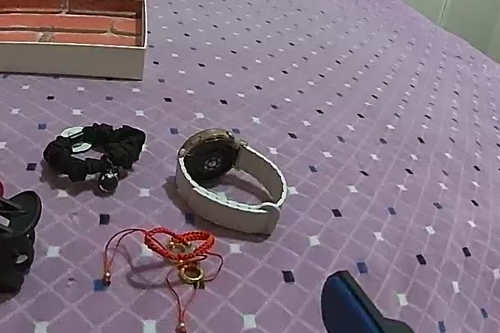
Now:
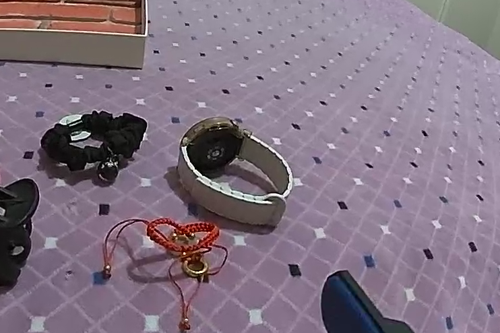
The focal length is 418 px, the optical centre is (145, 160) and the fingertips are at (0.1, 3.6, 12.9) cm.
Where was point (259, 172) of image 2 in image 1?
[254, 182]
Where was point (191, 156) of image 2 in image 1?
[188, 166]
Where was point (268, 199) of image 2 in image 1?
[262, 208]
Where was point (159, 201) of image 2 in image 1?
[157, 211]
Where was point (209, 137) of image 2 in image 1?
[206, 148]
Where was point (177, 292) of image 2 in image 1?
[174, 298]
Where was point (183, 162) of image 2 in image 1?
[180, 173]
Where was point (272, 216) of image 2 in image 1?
[267, 224]
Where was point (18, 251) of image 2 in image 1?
[22, 259]
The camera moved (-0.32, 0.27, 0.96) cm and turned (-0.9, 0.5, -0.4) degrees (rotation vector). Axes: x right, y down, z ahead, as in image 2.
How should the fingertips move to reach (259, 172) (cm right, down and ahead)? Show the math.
In image 1: (254, 182)
Lens distortion: small
Without the rotation = (254, 182) rotated by (0.9, -0.5, 0.4) degrees = (250, 176)
Shift in x = 250 - 259 = -9 px, too small to triangulate
Depth ≈ 28.7 cm
Right of the camera ≈ 8.0 cm
Down from the camera ≈ 0.9 cm
Offset = (right, down, depth) - fingertips = (8.0, 0.9, 28.7) - (0.1, 3.6, 12.9) = (7.9, -2.7, 15.8) cm
If I closed now, would that point be between the fingertips? no
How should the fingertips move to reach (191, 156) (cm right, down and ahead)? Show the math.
In image 1: (188, 166)
Lens distortion: small
Without the rotation = (188, 166) rotated by (0.9, -0.5, 0.4) degrees = (184, 160)
Shift in x = 184 - 191 = -7 px, too small to triangulate
Depth ≈ 26.9 cm
Right of the camera = (x - centre x) × depth / focal length = (191 - 145) × 26.9 / 418 = 3.0 cm
Down from the camera = (y - centre y) × depth / focal length = (156 - 160) × 26.9 / 418 = -0.3 cm
Offset = (right, down, depth) - fingertips = (3.0, -0.3, 26.9) - (0.1, 3.6, 12.9) = (2.9, -3.9, 14.0) cm
If I closed now, would that point be between the fingertips? no
